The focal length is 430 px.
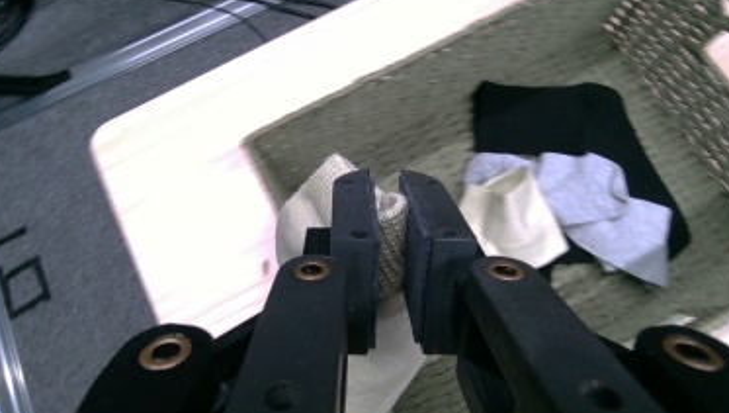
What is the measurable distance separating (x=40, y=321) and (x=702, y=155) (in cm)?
131.5

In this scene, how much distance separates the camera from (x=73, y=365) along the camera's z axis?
3.240 feet

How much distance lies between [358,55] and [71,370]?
1.031 metres

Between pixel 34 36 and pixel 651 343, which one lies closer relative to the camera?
pixel 651 343

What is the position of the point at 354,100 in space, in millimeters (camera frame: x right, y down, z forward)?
(-8, -83, 332)

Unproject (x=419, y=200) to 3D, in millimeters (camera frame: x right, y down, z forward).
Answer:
(13, -1, 101)

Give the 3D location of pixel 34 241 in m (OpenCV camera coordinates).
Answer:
(-0.852, 0.091, 1.067)

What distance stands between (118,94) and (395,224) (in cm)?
131.9

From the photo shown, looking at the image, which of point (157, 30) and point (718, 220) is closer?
point (718, 220)

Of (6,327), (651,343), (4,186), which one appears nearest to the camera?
(651,343)

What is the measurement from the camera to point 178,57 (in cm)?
120.5

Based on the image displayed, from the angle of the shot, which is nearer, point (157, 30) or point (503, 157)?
point (503, 157)

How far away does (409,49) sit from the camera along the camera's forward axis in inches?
17.75

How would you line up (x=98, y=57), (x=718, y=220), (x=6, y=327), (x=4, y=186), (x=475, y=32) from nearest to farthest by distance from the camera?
(x=475, y=32), (x=718, y=220), (x=6, y=327), (x=4, y=186), (x=98, y=57)

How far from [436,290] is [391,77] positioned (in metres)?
0.267

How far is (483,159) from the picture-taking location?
400 mm

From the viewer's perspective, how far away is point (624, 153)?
406 millimetres

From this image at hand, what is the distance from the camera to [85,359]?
3.248 ft

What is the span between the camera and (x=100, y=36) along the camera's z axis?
124.6 centimetres

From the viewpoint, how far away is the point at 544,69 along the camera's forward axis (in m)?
0.437

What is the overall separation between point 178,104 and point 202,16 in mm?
964

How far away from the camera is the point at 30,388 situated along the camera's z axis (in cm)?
97.7

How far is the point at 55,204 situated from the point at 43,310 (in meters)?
0.271
